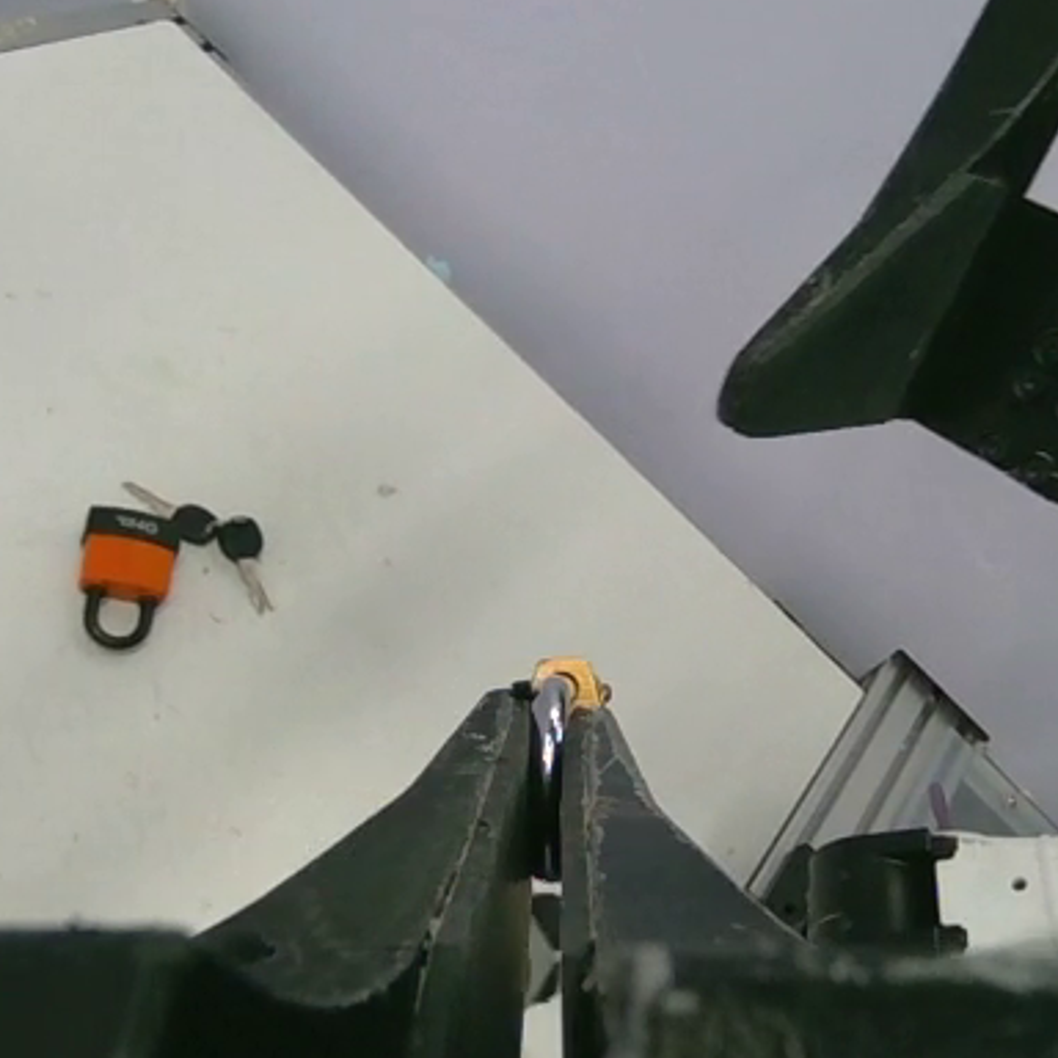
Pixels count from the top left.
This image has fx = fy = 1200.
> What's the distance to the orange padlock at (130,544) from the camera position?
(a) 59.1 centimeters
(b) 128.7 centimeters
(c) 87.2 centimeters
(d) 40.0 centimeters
a
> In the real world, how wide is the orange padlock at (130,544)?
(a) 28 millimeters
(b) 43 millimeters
b
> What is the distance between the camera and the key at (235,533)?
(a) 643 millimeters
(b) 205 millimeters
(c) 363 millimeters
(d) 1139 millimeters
a
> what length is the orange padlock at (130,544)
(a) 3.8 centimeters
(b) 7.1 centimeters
b
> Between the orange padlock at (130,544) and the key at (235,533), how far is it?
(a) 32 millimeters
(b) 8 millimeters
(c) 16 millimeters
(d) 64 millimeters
d
